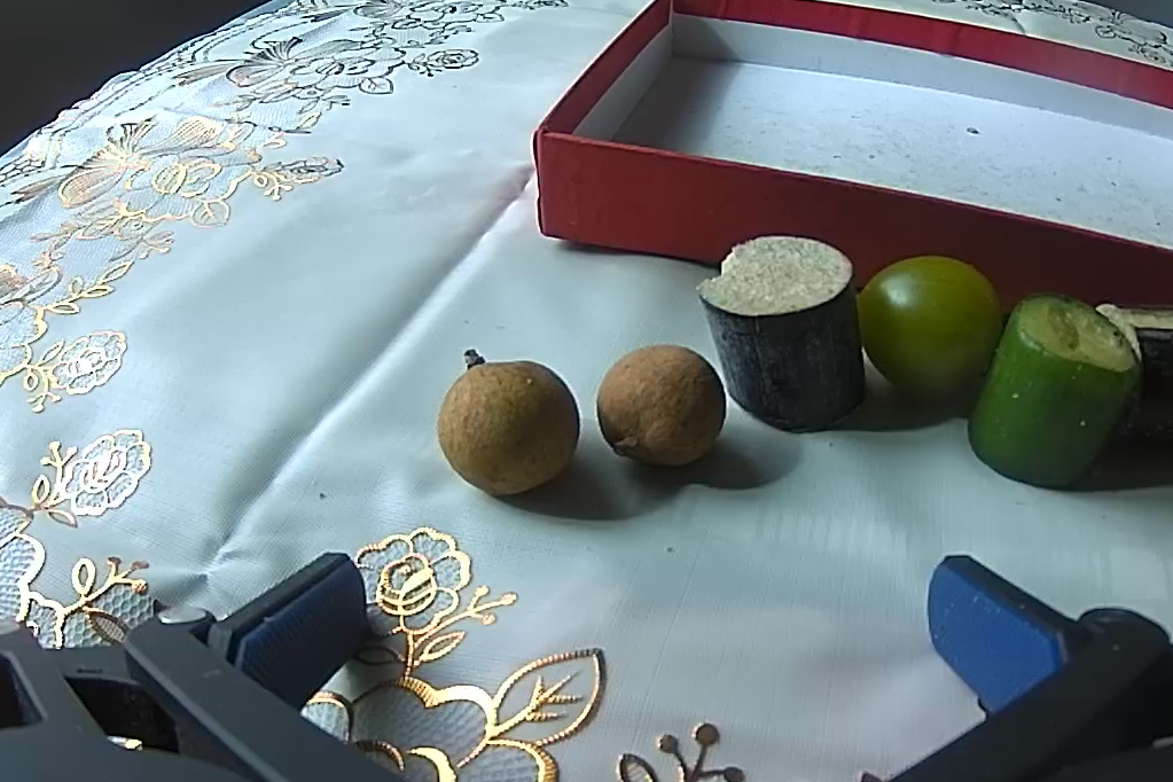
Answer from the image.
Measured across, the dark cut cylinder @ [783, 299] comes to 3.2 cm.
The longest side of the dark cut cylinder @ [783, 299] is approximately 4.6 cm.
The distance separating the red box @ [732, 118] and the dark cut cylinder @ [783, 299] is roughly 16.6 cm.
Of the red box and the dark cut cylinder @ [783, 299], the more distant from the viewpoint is the red box.
